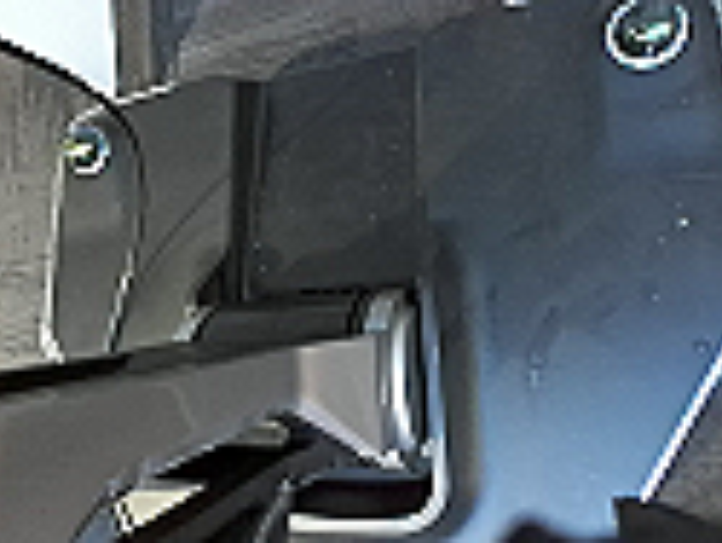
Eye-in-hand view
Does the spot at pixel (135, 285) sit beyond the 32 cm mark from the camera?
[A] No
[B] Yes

[B]

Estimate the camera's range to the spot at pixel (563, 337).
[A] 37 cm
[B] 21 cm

[A]

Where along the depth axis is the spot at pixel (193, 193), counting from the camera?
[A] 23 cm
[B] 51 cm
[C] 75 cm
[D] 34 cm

[B]

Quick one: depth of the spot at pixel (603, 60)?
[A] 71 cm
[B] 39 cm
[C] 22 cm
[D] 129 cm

[B]

